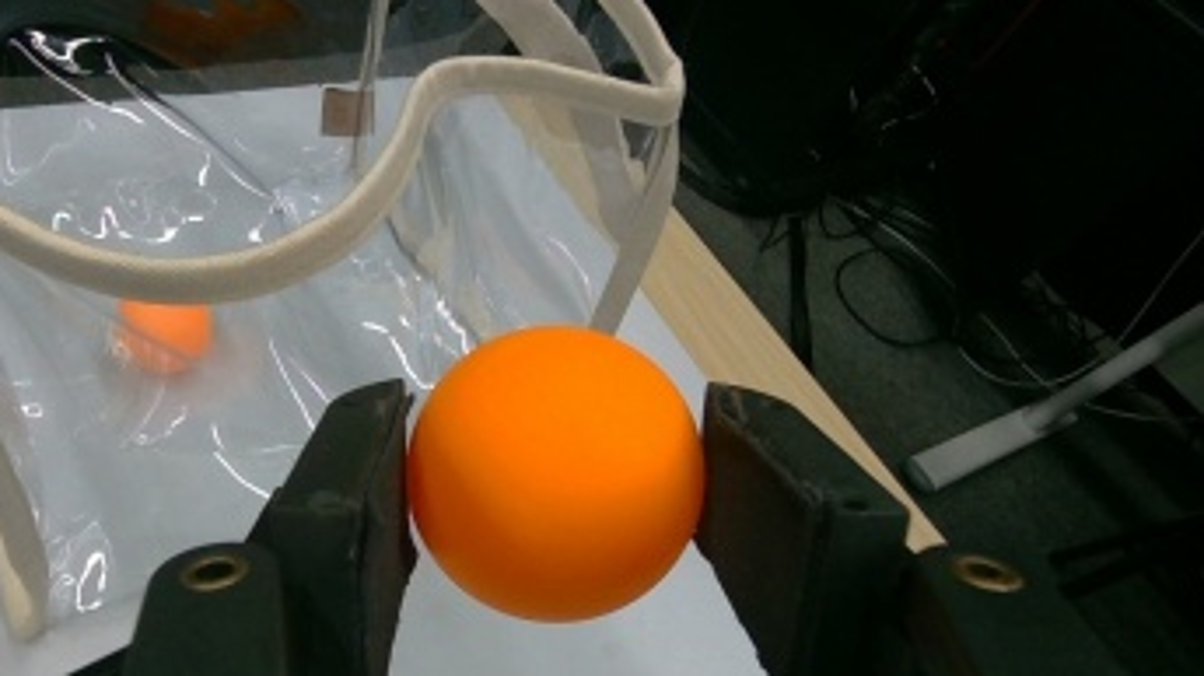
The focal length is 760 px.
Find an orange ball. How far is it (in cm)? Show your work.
Pixel: (166, 334)
Edges: (117, 335), (211, 341)
Apparent size = sqrt((211 - 117)^2 + (341 - 335)^2) = 94 px
Real size: about 4.2 cm
Distance from the camera = focal length * real size / apparent size = 760 * 4.2 / 94 = 34.0 cm
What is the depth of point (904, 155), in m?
1.76
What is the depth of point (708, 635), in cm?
34.2
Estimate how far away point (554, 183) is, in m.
0.49
